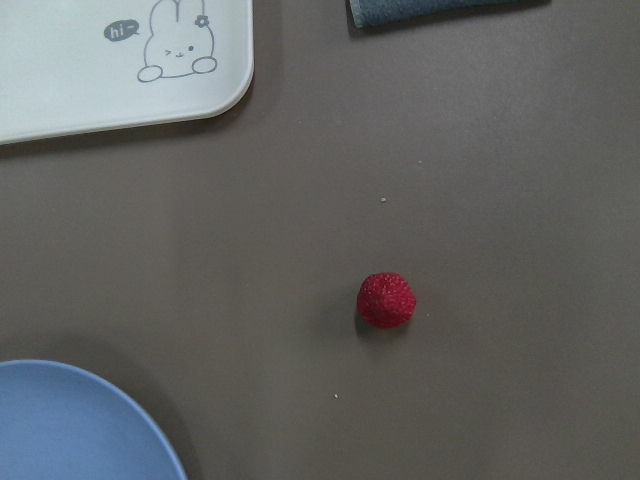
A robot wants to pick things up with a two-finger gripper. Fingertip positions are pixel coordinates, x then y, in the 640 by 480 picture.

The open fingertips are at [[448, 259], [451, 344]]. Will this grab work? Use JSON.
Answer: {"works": false, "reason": "misses"}

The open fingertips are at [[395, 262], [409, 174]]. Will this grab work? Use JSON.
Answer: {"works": false, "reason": "misses"}

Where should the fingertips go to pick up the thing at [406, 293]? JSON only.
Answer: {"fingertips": [[379, 347], [393, 255]]}

